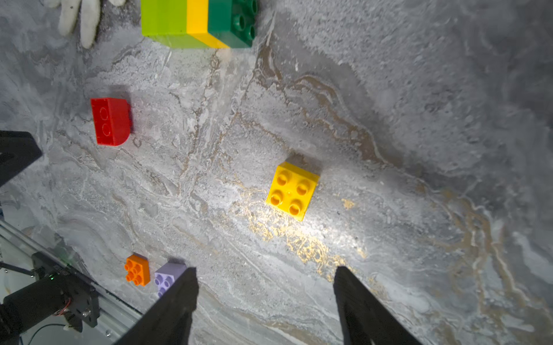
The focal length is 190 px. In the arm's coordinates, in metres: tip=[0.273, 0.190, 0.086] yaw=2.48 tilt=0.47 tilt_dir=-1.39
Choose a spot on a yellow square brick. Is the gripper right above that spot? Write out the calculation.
Yellow square brick: at (294, 182)
Where the gripper would land: (301, 216)
Gap right in the image ≈ -0.002 m
Gap up in the image ≈ 0.032 m
Image right, in the arm's axes = (cos(yaw), sin(yaw)) = (cos(2.48), sin(2.48)) = (-0.789, 0.614)
Image up, in the arm's axes = (-sin(yaw), cos(yaw)) = (-0.614, -0.789)
Move = gap right * image right + gap up * image up = -0.002 * (-0.789, 0.614) + 0.032 * (-0.614, -0.789) = (-0.018, -0.026) m
Goal = tip + move = (0.273, 0.190) + (-0.018, -0.026) = (0.255, 0.164) m
Length of the move = sqrt((-0.018)^2 + (-0.026)^2) = 0.032 m
Lined up (within 0.02 m)? 0.032 >= 0.02, so no
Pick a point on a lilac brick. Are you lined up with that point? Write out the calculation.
Lilac brick: at (170, 271)
Where the gripper would land: (301, 216)
Gap right in the image ≈ -0.151 m
Gap up in the image ≈ -0.083 m
Image right, in the arm's axes = (cos(yaw), sin(yaw)) = (cos(2.48), sin(2.48)) = (-0.789, 0.614)
Image up, in the arm's axes = (-sin(yaw), cos(yaw)) = (-0.614, -0.789)
Move = gap right * image right + gap up * image up = -0.151 * (-0.789, 0.614) + (-0.083) * (-0.614, -0.789) = (0.170, -0.027) m
Goal = tip + move = (0.273, 0.190) + (0.170, -0.027) = (0.443, 0.163) m
Length of the move = sqrt(0.170^2 + (-0.027)^2) = 0.172 m
Lined up (within 0.02 m)? 0.172 >= 0.02, so no
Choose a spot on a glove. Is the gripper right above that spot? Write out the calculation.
Glove: at (87, 20)
Where the gripper would land: (301, 216)
Gap right in the image ≈ -0.253 m
Gap up in the image ≈ 0.185 m
Image right, in the arm's axes = (cos(yaw), sin(yaw)) = (cos(2.48), sin(2.48)) = (-0.789, 0.614)
Image up, in the arm's axes = (-sin(yaw), cos(yaw)) = (-0.614, -0.789)
Move = gap right * image right + gap up * image up = -0.253 * (-0.789, 0.614) + 0.185 * (-0.614, -0.789) = (0.086, -0.301) m
Goal = tip + move = (0.273, 0.190) + (0.086, -0.301) = (0.359, -0.111) m
Length of the move = sqrt(0.086^2 + (-0.301)^2) = 0.313 m
Lined up (within 0.02 m)? 0.313 >= 0.02, so no
